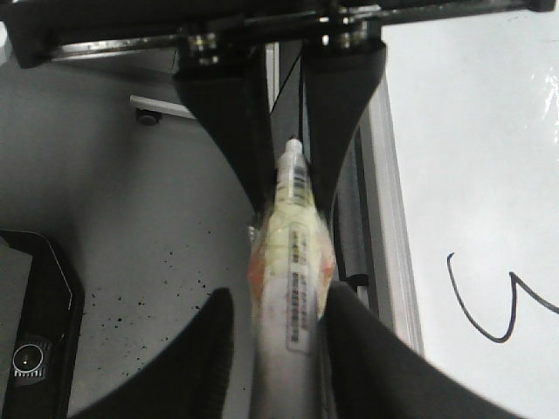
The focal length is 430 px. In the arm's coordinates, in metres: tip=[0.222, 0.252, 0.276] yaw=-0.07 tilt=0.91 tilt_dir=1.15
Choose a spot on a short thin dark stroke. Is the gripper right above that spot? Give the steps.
Short thin dark stroke: pixel (515, 281)
Spot straight below the gripper: (285, 316)
Error right in the image ≈ 0.194 m
Error up in the image ≈ 0.050 m
Image right, in the arm's axes = (cos(yaw), sin(yaw)) = (cos(-0.07), sin(-0.07)) = (0.998, -0.070)
Image up, in the arm's axes = (-sin(yaw), cos(yaw)) = (0.070, 0.998)
Move = error right × image right + error up × image up = 0.194 × (0.998, -0.070) + 0.050 × (0.070, 0.998) = (0.197, 0.036) m
New position = tip + move = (0.222, 0.252) + (0.197, 0.036) = (0.419, 0.288) m
Length of the move = √(0.197² + 0.036²) = 0.200 m
Lined up (within 0.02 m)? 0.200 ≥ 0.02, so no
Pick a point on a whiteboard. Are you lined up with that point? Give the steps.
Whiteboard: pixel (474, 80)
Spot straight below the gripper: (285, 316)
Error right in the image ≈ 0.193 m
Error up in the image ≈ 0.205 m
Image right, in the arm's axes = (cos(yaw), sin(yaw)) = (cos(-0.07), sin(-0.07)) = (0.998, -0.070)
Image up, in the arm's axes = (-sin(yaw), cos(yaw)) = (0.070, 0.998)
Move = error right × image right + error up × image up = 0.193 × (0.998, -0.070) + 0.205 × (0.070, 0.998) = (0.207, 0.191) m
New position = tip + move = (0.222, 0.252) + (0.207, 0.191) = (0.429, 0.443) m
Length of the move = √(0.207² + 0.191²) = 0.282 m
Lined up (within 0.02 m)? 0.282 ≥ 0.02, so no
